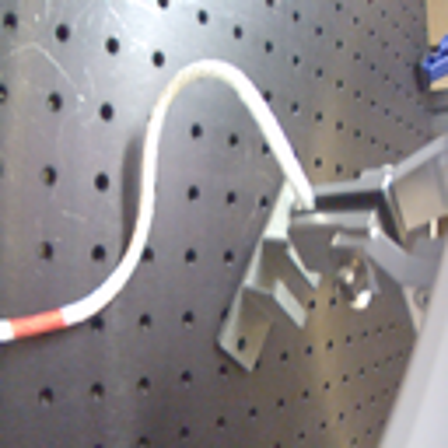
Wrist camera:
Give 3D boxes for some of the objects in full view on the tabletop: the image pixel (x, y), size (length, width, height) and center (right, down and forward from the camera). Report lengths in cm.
- metal bracket: [264, 295]; [8.3, 3.0, 2.9]; [3.2, 2.4, 20.6] cm

